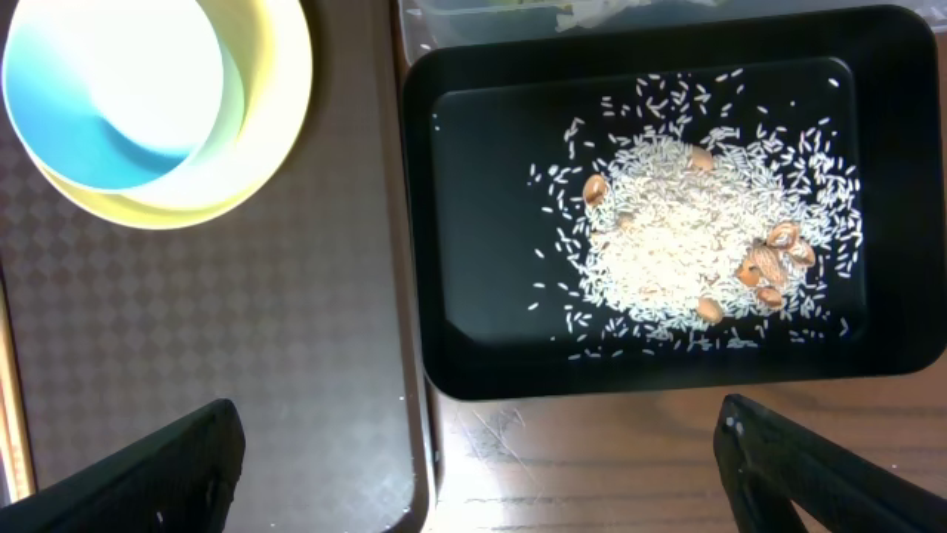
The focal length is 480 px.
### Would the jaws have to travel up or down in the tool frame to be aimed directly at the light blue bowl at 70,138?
up

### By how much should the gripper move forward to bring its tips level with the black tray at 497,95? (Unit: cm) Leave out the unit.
23.2

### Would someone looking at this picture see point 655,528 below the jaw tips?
Yep

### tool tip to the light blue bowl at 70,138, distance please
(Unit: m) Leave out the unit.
0.312

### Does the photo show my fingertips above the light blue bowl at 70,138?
Nope

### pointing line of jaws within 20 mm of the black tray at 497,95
Nope

